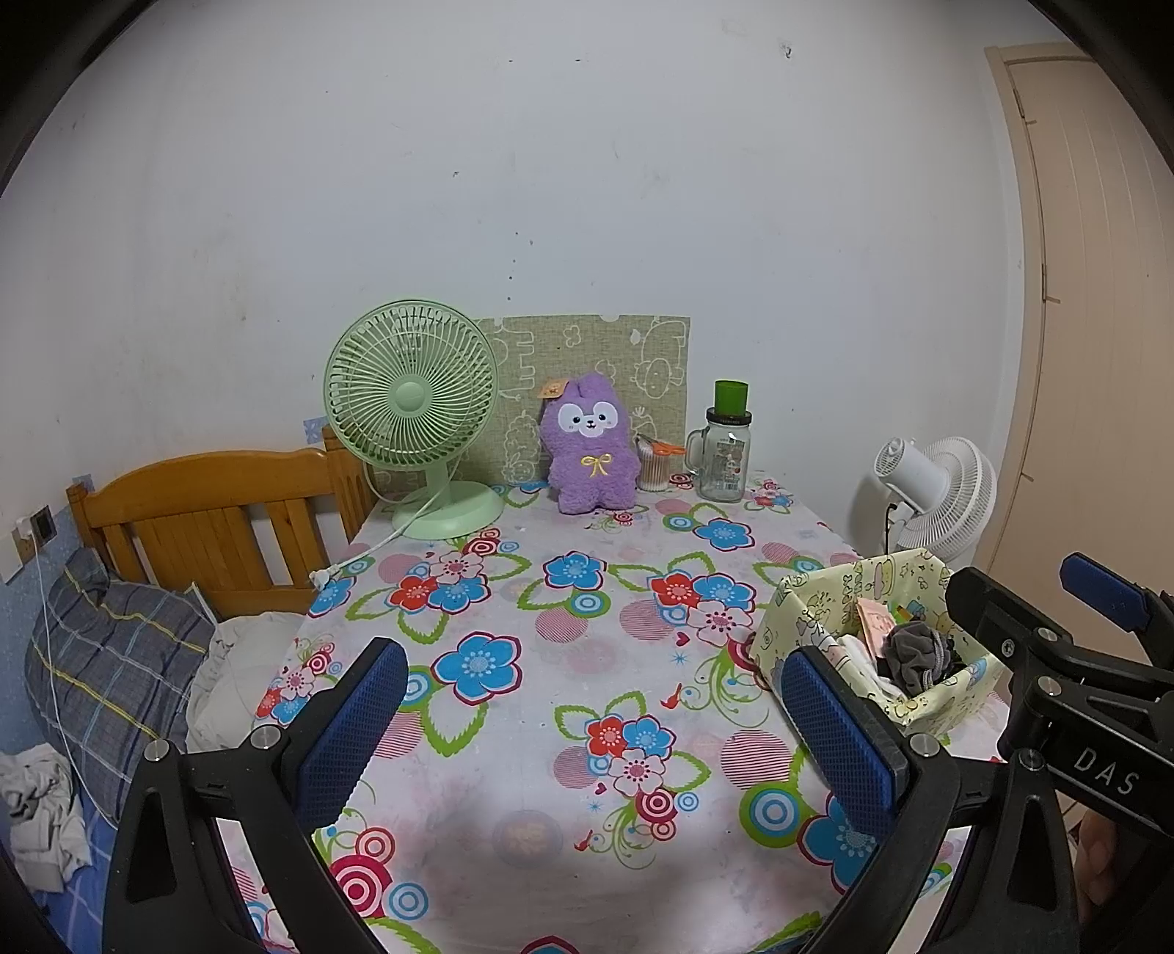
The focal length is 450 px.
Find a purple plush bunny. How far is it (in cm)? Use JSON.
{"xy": [589, 452], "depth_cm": 64.9}
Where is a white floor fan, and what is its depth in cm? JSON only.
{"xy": [936, 500], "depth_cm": 70.9}
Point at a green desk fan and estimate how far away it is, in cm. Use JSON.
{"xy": [415, 426], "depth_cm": 49.3}
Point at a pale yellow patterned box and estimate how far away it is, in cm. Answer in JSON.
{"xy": [874, 639], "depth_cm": 30.4}
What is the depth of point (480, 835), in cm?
23.7
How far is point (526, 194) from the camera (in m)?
0.58
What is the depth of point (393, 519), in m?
0.64
